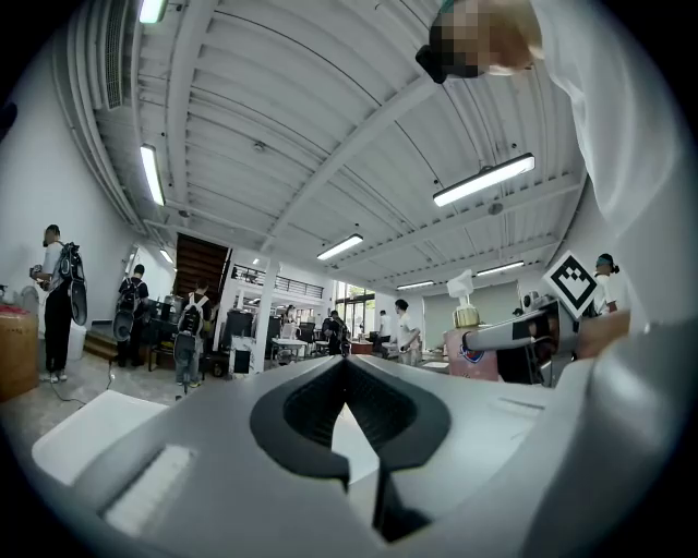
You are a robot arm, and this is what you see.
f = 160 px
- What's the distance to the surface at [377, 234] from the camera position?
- The depth is 3083 mm.
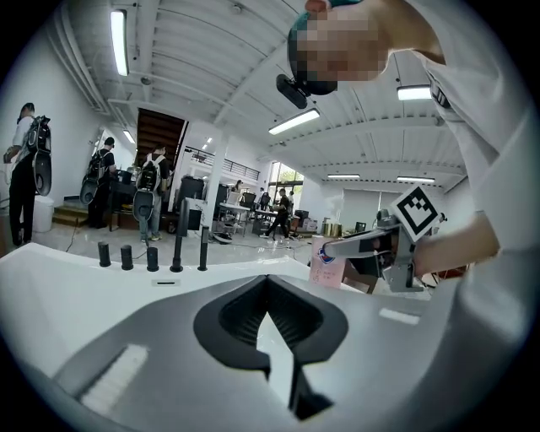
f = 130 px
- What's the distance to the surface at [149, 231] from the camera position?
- The depth is 1759 mm.
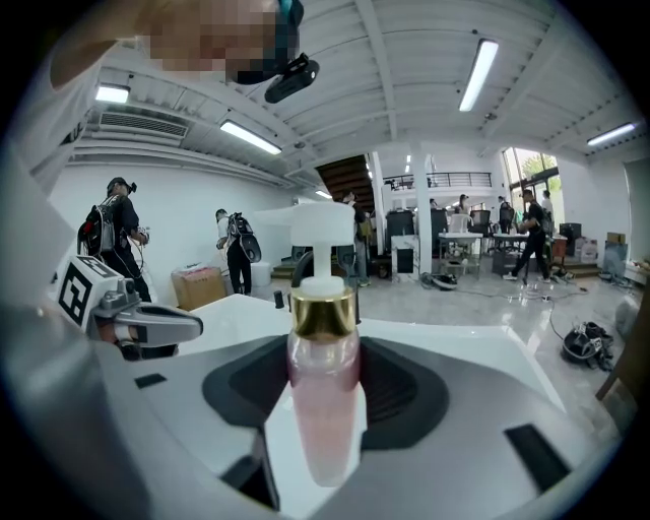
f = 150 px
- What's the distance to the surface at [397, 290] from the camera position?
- The depth is 2227 mm.
